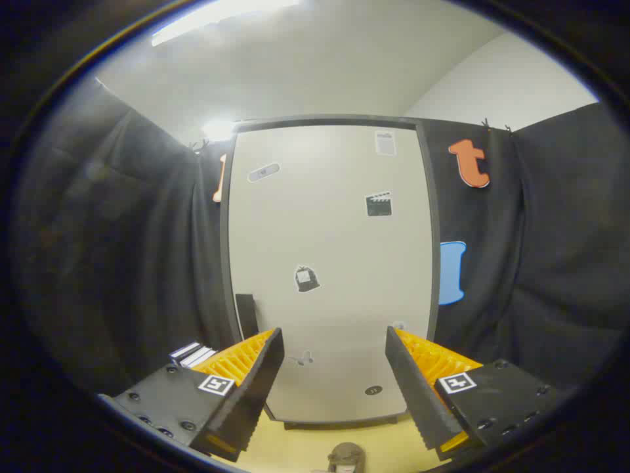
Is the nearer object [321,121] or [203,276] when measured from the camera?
[321,121]

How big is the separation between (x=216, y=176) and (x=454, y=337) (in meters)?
1.518

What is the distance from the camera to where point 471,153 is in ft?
2.324

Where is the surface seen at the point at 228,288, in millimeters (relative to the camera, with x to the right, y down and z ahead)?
(-142, 93, 320)

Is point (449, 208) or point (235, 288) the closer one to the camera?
point (235, 288)

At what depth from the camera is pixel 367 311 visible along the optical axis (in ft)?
1.042

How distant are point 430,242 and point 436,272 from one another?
2.44 inches

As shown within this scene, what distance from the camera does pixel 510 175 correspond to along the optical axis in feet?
2.089

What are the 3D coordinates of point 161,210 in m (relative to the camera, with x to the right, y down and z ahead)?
(-0.735, -0.147, 0.827)

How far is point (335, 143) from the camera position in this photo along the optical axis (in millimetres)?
335

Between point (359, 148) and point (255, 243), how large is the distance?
24.8 cm

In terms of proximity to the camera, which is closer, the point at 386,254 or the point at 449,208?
the point at 386,254

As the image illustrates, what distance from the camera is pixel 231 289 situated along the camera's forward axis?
0.319m

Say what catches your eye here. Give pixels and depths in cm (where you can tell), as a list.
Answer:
- handle (247,315): 30.5 cm
- shoe (345,456)
- cabinet door (329,263): 32.4 cm
- yellowish floor (309,447)

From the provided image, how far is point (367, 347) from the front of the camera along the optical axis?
312 millimetres

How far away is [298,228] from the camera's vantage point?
1.076 ft

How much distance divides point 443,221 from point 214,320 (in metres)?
1.121

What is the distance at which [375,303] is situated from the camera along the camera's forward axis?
31.8cm
